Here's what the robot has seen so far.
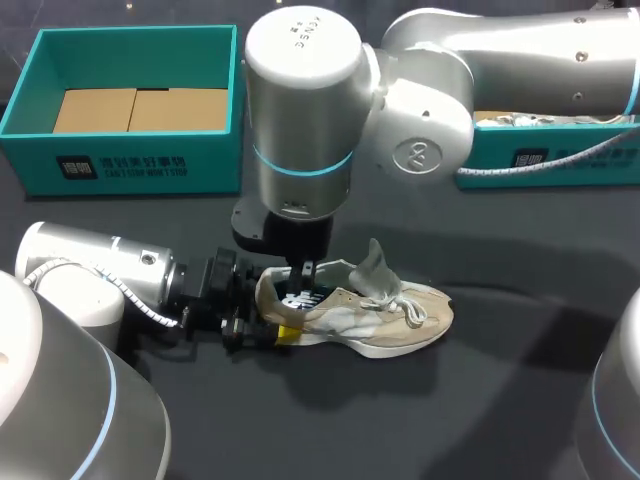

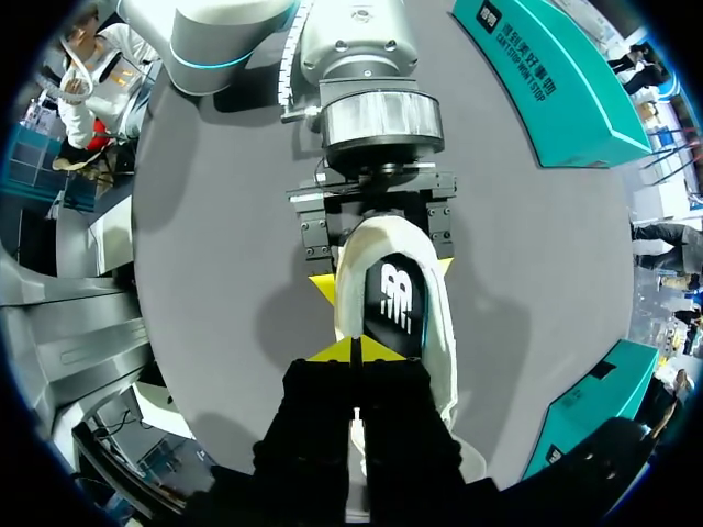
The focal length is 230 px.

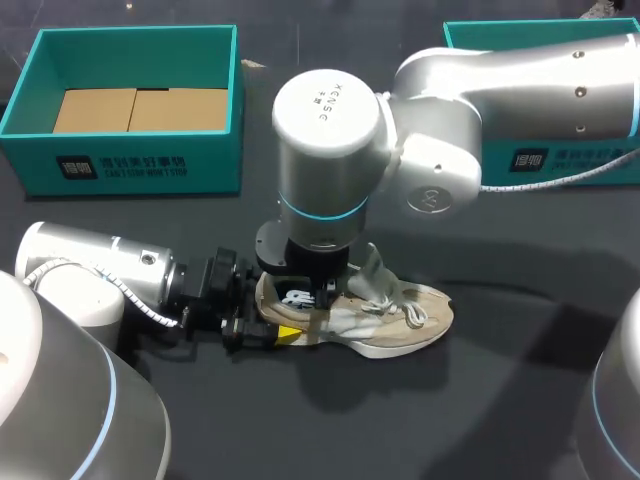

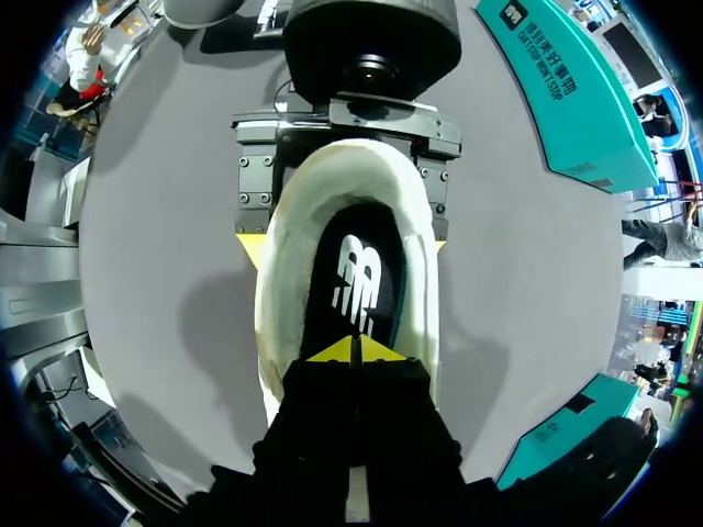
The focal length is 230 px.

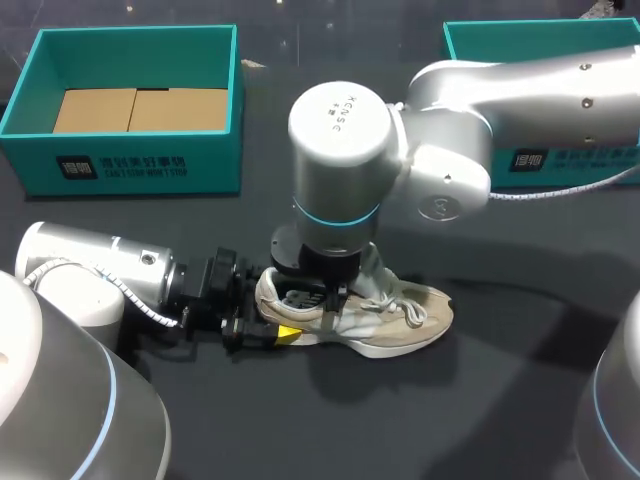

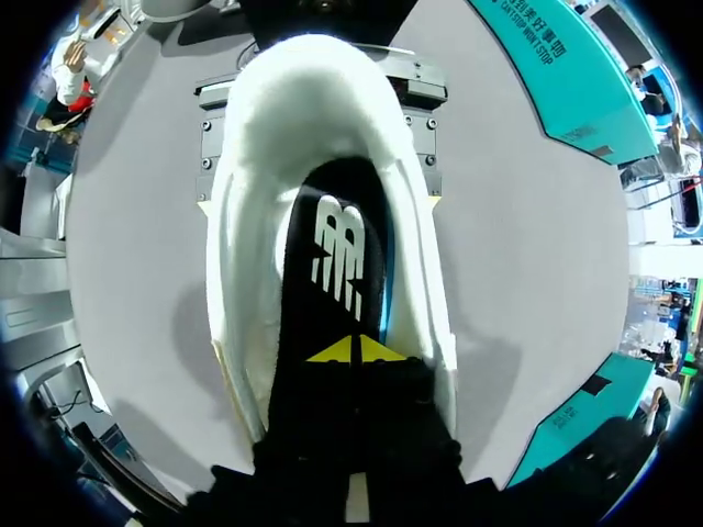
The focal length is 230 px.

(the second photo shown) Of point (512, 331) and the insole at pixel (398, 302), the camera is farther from point (512, 331).
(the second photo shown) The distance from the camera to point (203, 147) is 24 centimeters.
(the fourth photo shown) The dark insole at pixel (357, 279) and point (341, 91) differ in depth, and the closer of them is point (341, 91).
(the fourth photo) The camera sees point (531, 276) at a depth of 20 centimeters.
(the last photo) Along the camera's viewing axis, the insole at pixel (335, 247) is 11 centimeters out.
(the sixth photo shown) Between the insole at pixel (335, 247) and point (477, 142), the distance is 16 centimeters.
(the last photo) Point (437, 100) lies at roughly 9 centimeters from the camera.
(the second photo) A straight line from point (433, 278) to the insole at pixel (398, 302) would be 6 centimeters long.
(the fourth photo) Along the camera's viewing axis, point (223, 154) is 16 centimeters out.
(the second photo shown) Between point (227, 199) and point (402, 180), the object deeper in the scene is point (227, 199).
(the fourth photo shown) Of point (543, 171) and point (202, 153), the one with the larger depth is point (543, 171).
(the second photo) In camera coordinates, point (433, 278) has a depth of 14 centimeters.
